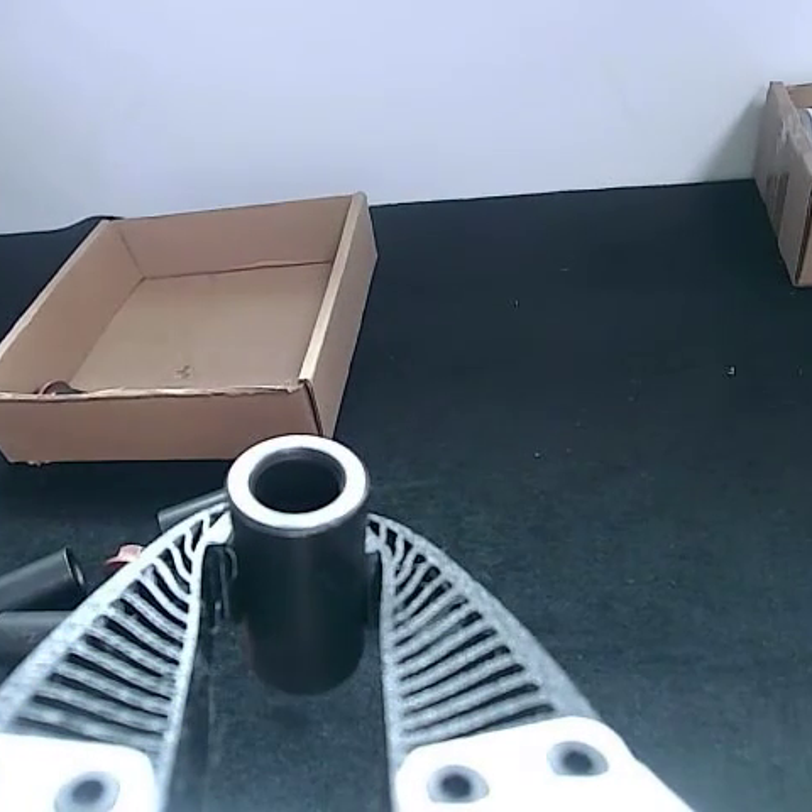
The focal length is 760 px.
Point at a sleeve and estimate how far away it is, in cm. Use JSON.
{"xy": [296, 598], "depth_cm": 10.9}
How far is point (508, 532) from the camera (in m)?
0.261
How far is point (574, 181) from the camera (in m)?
0.433
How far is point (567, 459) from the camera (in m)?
0.282
